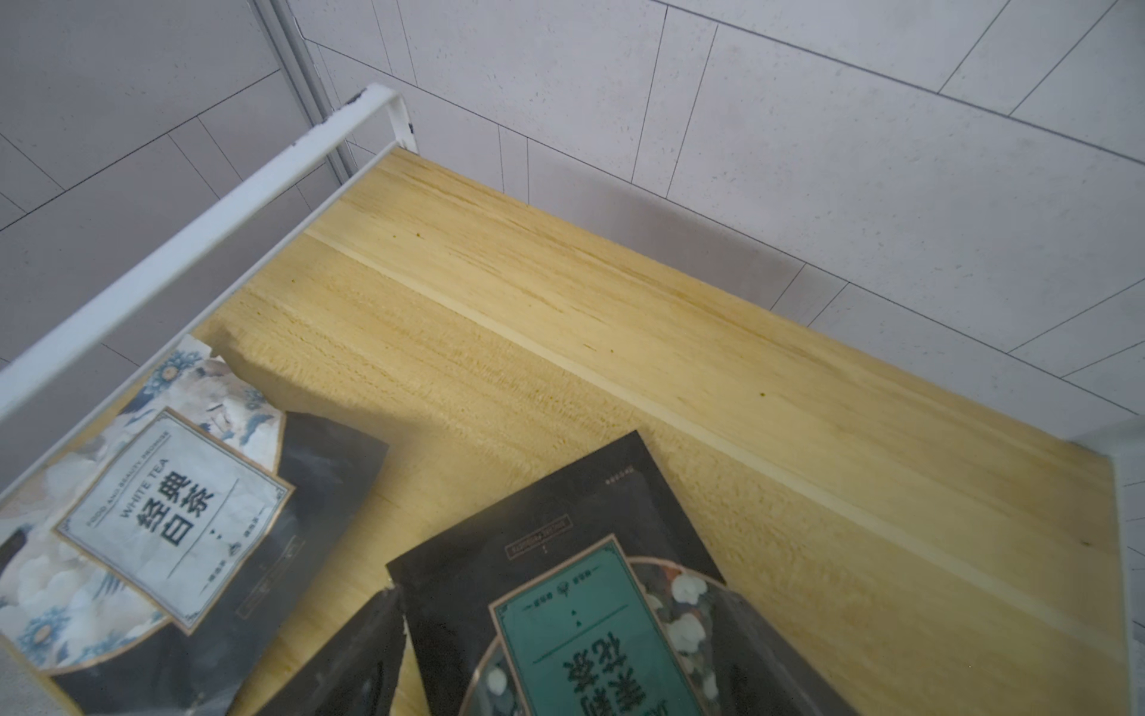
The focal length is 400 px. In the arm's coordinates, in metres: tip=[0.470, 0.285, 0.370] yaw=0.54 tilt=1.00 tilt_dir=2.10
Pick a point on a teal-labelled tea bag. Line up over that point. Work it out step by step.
Teal-labelled tea bag: pixel (576, 619)
Where the gripper would land: (557, 609)
Offset right in the picture: about 0.004 m
Offset up in the picture: about -0.003 m
Picture right, in the arm's axes = (cos(yaw), sin(yaw)) = (cos(0.54), sin(0.54)) = (0.858, 0.514)
Picture up, in the arm's axes = (-sin(yaw), cos(yaw)) = (-0.514, 0.858)
Move = offset right * picture right + offset up * picture up = 0.004 * (0.858, 0.514) + (-0.003) * (-0.514, 0.858) = (0.005, -0.001) m
Goal = tip + move = (0.470, 0.285) + (0.005, -0.001) = (0.475, 0.284) m
Length of the move = sqrt(0.005^2 + (-0.001)^2) = 0.005 m
Lined up before the move (within 0.02 m)? 0.005 < 0.02, so yes
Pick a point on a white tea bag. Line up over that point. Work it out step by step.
White tea bag: pixel (167, 515)
Where the gripper would land: (557, 609)
Offset right in the picture: about -0.103 m
Offset up in the picture: about 0.020 m
Picture right, in the arm's axes = (cos(yaw), sin(yaw)) = (cos(0.54), sin(0.54)) = (0.858, 0.514)
Picture up, in the arm's axes = (-sin(yaw), cos(yaw)) = (-0.514, 0.858)
Move = offset right * picture right + offset up * picture up = -0.103 * (0.858, 0.514) + 0.020 * (-0.514, 0.858) = (-0.099, -0.036) m
Goal = tip + move = (0.470, 0.285) + (-0.099, -0.036) = (0.371, 0.249) m
Length of the move = sqrt((-0.099)^2 + (-0.036)^2) = 0.105 m
Lined up before the move (within 0.02 m)? 0.105 >= 0.02, so no
